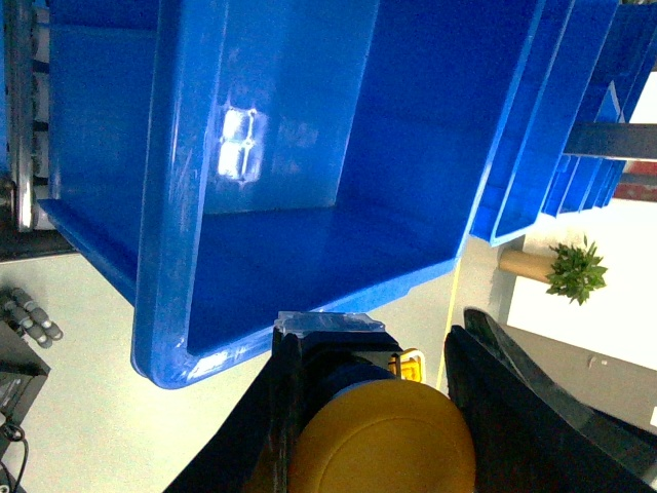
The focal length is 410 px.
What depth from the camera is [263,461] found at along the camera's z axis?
6.0 centimetres

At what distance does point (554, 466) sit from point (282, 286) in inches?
8.66

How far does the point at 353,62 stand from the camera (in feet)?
1.52

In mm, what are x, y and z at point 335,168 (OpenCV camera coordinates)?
(9, -100, 495)

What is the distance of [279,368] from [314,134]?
40.6 centimetres

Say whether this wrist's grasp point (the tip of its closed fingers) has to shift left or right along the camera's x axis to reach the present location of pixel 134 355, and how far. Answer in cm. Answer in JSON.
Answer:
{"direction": "left", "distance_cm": 8.7}

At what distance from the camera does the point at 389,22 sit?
1.459ft

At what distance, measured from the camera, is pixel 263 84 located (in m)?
0.39

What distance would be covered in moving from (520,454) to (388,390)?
2.4 cm

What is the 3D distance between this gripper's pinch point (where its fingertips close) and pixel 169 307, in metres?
0.09

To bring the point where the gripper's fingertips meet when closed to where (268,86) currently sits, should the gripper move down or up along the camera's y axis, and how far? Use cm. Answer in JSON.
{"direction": "up", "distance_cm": 18.1}

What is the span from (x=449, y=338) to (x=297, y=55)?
38.6cm

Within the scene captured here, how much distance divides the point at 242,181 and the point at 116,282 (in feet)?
0.75

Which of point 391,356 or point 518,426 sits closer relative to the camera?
point 518,426

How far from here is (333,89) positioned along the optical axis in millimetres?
452

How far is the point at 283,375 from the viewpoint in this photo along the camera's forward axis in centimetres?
7.5

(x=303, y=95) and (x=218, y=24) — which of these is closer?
(x=218, y=24)

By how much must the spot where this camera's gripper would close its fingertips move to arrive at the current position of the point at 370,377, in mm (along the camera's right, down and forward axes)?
(0, 6, -13)

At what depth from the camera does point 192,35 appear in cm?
12.8

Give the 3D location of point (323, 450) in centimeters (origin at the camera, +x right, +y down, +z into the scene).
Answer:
(-0.1, 3.4, 7.1)

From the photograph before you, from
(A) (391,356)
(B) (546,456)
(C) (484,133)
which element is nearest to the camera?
(B) (546,456)

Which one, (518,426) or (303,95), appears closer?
(518,426)

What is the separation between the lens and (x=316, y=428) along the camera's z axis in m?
0.07

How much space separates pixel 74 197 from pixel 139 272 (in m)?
0.14

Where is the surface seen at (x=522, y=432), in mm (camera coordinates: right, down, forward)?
(32, 29, 66)

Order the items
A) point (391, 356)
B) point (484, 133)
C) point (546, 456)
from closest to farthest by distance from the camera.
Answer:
point (546, 456) < point (391, 356) < point (484, 133)

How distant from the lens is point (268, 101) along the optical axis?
15.73 inches
